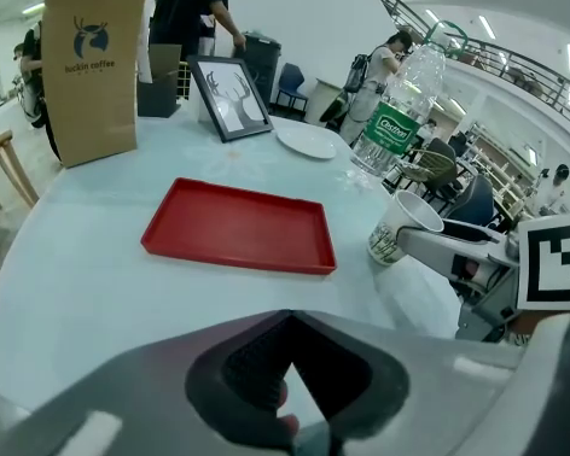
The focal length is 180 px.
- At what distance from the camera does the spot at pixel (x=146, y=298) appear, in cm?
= 13.0
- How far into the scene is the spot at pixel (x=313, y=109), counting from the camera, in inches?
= 97.8
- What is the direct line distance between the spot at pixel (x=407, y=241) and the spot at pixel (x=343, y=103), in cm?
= 189.3
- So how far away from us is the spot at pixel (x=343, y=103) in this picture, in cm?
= 152.6
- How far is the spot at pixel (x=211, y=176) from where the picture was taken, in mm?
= 253
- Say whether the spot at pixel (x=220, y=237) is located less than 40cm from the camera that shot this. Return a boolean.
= True
